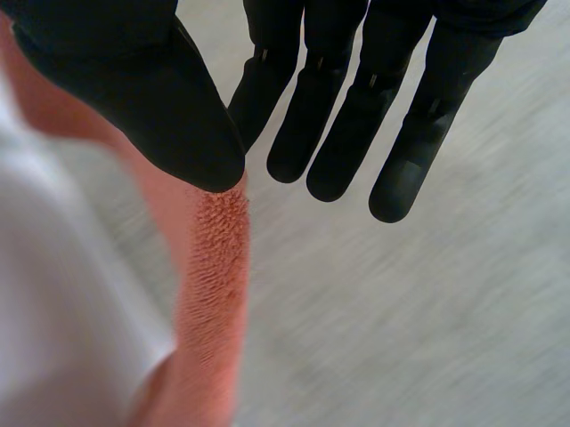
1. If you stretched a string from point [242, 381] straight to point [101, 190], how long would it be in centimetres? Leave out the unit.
42.8
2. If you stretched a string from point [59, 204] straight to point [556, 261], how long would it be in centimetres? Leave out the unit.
79.1
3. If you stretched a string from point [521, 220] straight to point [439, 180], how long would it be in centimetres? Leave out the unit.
13.9
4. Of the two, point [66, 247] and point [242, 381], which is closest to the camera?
point [66, 247]
